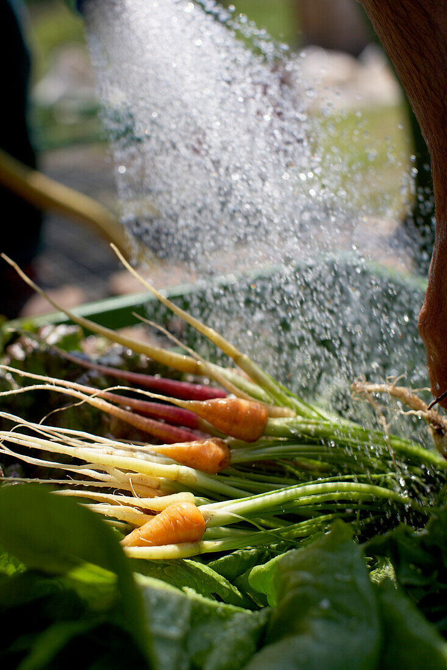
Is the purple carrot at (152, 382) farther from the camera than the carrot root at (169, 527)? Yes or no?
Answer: yes
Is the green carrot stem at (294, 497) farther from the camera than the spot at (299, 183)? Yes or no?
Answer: no
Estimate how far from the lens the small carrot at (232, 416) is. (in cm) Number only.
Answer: 42.9
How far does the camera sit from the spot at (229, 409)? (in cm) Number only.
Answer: 42.9
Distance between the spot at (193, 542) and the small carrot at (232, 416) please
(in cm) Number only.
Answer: 8.1
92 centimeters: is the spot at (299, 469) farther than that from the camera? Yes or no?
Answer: no
